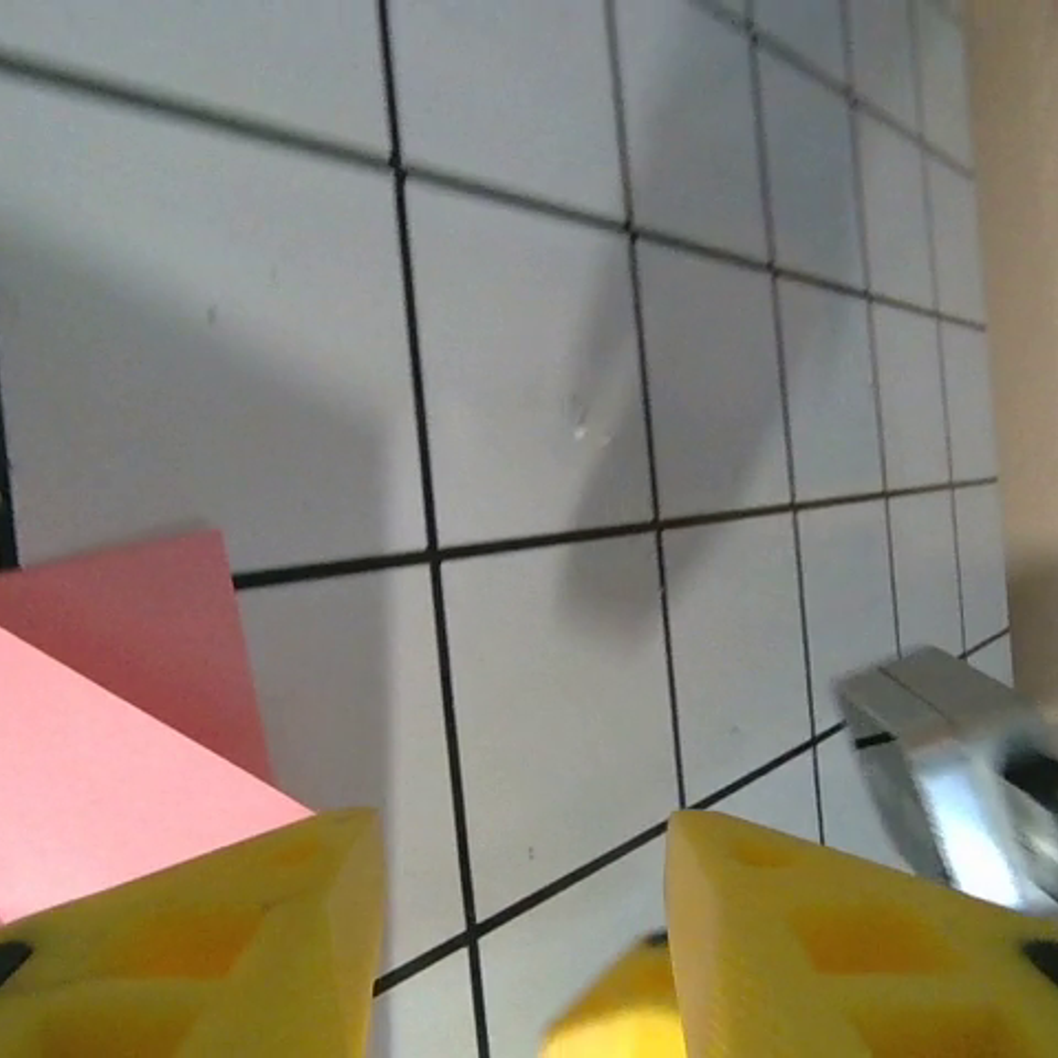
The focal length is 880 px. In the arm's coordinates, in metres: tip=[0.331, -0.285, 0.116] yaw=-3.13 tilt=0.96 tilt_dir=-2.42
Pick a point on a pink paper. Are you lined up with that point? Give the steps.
Pink paper: pixel (142, 618)
Spot straight below the gripper: (116, 753)
Gap right in the picture ≈ 0.004 m
Gap up in the picture ≈ 0.025 m
Picture right, in the arm's axes = (cos(yaw), sin(yaw)) = (cos(-3.13), sin(-3.13)) = (-1.000, -0.012)
Picture up, in the arm's axes = (-sin(yaw), cos(yaw)) = (0.012, -1.000)
Move = gap right * picture right + gap up * picture up = 0.004 * (-1.000, -0.012) + 0.025 * (0.012, -1.000) = (-0.004, -0.025) m
Goal = tip + move = (0.331, -0.285) + (-0.004, -0.025) = (0.327, -0.310) m
Distance to move = sqrt((-0.004)^2 + (-0.025)^2) = 0.025 m
Lined up (within 0.02 m)? 0.025 >= 0.02, so no
